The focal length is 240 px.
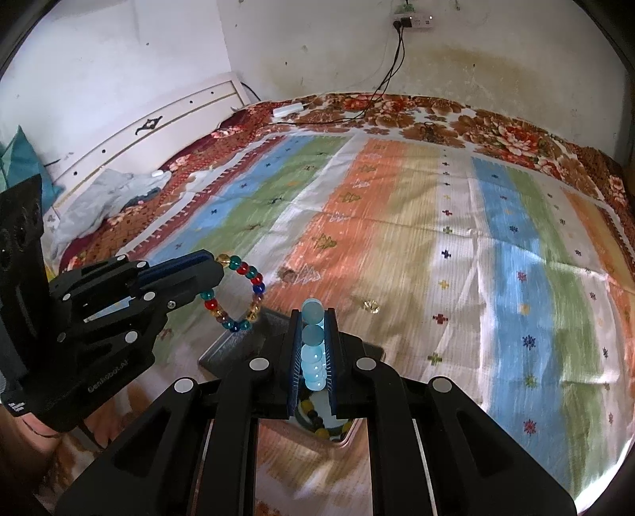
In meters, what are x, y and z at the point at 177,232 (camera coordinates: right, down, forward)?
(-0.303, -0.062, 0.471)

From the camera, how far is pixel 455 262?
1.060ft

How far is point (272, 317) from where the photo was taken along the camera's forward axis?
0.789 feet

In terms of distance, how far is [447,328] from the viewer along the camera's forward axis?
0.25 metres

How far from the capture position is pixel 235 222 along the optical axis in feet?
1.51

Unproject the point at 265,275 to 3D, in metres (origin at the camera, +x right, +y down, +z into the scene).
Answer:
(-0.074, 0.022, 0.354)

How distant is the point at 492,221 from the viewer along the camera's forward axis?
1.210 ft

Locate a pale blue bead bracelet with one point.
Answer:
[312,349]

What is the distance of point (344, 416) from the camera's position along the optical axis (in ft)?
0.22

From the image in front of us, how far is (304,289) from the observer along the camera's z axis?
0.33 meters

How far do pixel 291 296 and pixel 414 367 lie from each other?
182 mm

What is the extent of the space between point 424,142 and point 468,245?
468 mm

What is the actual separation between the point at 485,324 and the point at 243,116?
3.998 feet

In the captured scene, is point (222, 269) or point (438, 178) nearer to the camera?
point (222, 269)

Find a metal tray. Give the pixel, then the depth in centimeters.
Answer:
(230, 349), 21.4 centimeters

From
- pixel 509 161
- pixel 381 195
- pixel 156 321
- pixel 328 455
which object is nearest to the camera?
pixel 156 321

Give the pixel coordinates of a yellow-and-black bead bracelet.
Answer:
(318, 421)

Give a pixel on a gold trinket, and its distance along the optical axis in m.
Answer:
[371, 305], 0.299 m

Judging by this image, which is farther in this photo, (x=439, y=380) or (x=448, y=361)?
(x=448, y=361)

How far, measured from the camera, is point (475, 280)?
29.6cm

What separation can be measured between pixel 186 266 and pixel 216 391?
8.8 cm
